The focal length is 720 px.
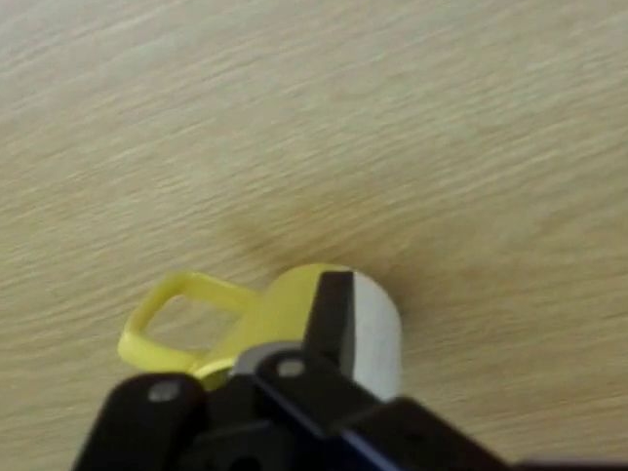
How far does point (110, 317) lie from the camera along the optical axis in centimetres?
43.3

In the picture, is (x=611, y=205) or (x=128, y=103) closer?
(x=611, y=205)

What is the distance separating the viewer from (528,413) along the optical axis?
0.39 metres

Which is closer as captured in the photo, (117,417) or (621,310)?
(117,417)

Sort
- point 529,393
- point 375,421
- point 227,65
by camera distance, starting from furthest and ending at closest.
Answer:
point 529,393 → point 227,65 → point 375,421

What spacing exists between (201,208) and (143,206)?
0.03 m

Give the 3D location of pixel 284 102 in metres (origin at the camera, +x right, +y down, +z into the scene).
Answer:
(-0.013, -0.062, 0.337)

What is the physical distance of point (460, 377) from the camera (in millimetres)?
392

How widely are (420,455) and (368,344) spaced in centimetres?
22.2

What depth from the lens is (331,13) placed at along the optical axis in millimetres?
309

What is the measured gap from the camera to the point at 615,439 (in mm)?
385

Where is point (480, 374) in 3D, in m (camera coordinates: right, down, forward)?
(0.092, 0.077, 0.388)

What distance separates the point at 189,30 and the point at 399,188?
0.392 ft

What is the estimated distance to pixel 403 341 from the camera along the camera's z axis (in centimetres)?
38.9

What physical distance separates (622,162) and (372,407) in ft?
0.82

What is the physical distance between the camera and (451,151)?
1.070ft

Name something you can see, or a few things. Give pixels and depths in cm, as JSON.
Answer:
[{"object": "mug", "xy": [377, 331], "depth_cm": 32.3}]

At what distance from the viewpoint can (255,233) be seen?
0.38 m
